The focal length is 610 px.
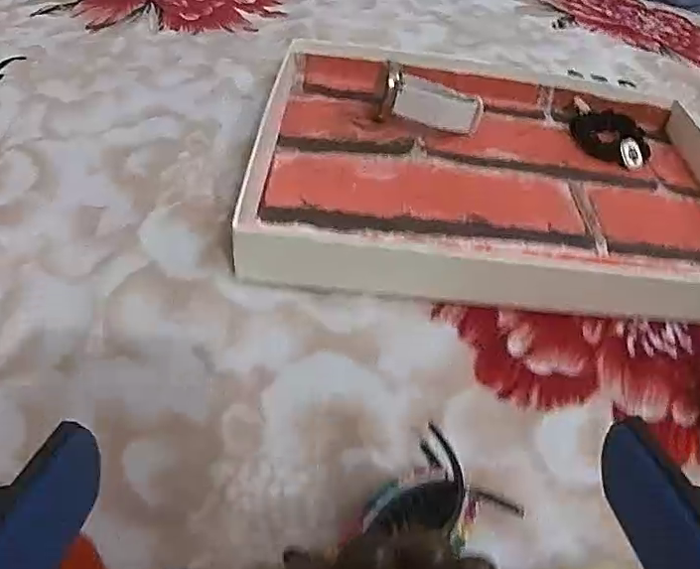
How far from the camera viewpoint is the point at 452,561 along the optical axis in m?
0.19

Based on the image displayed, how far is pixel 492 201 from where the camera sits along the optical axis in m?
0.37

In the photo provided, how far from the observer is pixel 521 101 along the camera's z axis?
47.3cm

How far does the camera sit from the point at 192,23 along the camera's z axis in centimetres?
55.0

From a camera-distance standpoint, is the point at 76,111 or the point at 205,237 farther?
the point at 76,111

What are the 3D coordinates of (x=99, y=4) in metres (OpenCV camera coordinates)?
(-0.276, -0.305, 0.586)

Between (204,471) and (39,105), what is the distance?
335mm

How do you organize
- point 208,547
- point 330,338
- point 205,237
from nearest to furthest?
point 208,547 < point 330,338 < point 205,237

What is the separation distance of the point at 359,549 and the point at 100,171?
287 mm

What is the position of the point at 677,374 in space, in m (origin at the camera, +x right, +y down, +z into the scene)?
(0.172, 0.049, 0.289)

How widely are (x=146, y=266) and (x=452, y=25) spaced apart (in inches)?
17.39

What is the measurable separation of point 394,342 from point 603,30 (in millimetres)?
564

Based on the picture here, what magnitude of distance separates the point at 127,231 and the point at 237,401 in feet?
0.41

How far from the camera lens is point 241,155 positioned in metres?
0.38

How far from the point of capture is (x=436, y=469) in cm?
24.4

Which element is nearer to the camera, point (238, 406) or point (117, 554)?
point (117, 554)

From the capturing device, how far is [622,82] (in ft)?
1.79

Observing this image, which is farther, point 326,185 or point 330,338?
point 326,185

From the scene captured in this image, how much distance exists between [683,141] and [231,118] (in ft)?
1.19

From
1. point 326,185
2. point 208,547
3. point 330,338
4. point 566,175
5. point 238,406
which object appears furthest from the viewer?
point 566,175

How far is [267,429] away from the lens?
9.84 inches

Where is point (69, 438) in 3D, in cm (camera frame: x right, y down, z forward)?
(-5.1, 2.8, 10.1)

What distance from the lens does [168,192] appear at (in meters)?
0.35
